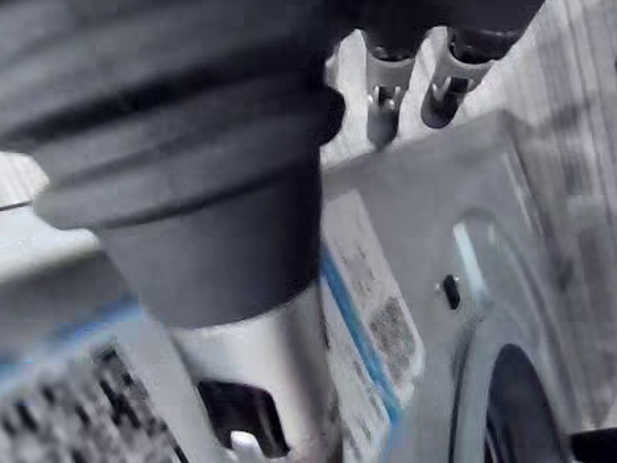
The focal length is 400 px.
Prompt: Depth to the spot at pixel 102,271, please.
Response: Approximately 6.5 cm

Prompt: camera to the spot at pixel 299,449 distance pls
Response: Approximately 6.6 cm

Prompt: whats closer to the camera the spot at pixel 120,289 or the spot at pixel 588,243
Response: The spot at pixel 120,289

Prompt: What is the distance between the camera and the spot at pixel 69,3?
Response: Approximately 3.7 cm

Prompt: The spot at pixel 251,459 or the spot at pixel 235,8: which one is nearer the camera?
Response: The spot at pixel 235,8

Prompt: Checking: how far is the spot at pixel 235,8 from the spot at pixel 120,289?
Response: Approximately 5.3 cm

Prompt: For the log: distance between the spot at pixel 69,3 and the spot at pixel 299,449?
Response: Approximately 6.7 cm

